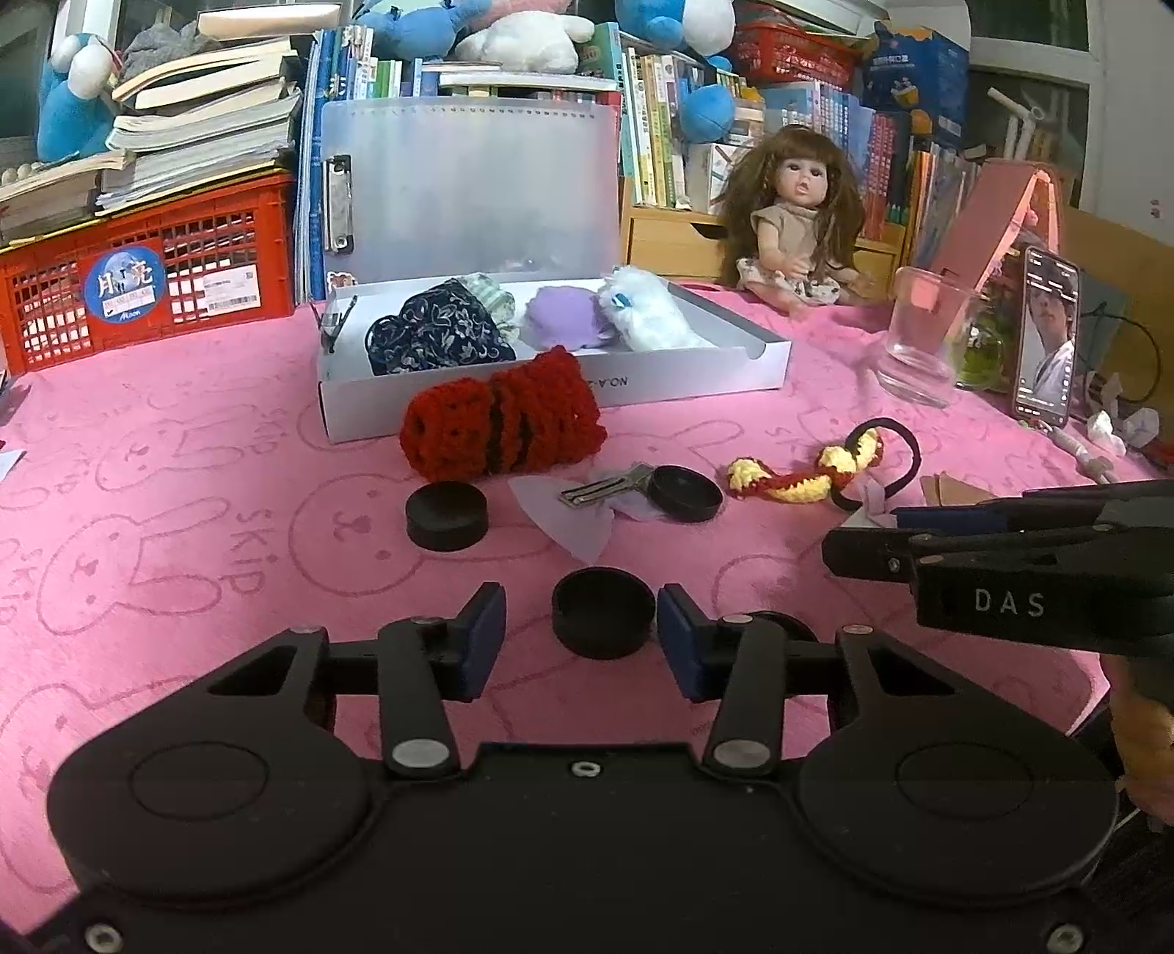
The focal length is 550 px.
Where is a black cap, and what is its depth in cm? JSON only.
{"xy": [446, 514], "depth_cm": 20.7}
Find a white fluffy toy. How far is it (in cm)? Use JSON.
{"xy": [637, 303], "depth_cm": 35.6}
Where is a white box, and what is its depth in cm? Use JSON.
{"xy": [360, 405], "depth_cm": 25.9}
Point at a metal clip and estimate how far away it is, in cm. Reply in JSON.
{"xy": [336, 170], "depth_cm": 42.5}
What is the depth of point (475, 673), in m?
0.098
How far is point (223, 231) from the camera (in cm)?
40.8
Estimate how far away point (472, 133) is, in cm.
47.5
